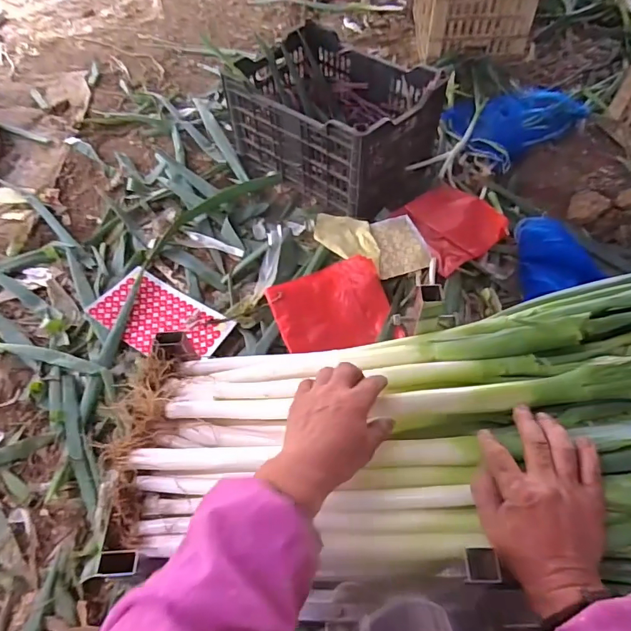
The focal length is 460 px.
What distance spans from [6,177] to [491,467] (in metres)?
1.433

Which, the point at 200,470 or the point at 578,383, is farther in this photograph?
the point at 200,470

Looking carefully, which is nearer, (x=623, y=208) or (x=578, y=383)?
(x=578, y=383)

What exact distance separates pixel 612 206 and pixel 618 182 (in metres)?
0.072

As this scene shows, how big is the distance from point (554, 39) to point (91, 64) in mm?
1622

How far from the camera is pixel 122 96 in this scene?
1492 mm

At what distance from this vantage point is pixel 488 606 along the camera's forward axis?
683 mm

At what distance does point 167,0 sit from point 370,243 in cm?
165.6

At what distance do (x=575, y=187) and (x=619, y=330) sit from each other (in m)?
0.891

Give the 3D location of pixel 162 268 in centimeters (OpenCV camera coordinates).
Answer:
(-36.7, -11.2, 110.3)

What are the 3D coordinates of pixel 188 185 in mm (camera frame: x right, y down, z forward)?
(-343, -350, 1239)

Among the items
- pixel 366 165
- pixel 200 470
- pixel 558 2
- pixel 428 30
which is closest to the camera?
pixel 200 470

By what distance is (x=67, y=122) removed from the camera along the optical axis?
4.645 feet

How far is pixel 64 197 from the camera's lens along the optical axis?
4.089 ft

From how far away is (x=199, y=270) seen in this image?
1.102m

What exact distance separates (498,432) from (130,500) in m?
0.406

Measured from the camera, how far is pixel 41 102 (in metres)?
1.491

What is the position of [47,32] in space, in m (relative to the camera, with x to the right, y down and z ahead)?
(-1.054, -1.116, 1.809)

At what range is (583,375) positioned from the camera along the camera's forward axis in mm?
445

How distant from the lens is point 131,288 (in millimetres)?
1050

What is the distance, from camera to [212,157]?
1.309 m

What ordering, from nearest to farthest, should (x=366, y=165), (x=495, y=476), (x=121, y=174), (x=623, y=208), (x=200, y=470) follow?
(x=495, y=476)
(x=200, y=470)
(x=366, y=165)
(x=623, y=208)
(x=121, y=174)

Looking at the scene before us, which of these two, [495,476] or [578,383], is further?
[578,383]
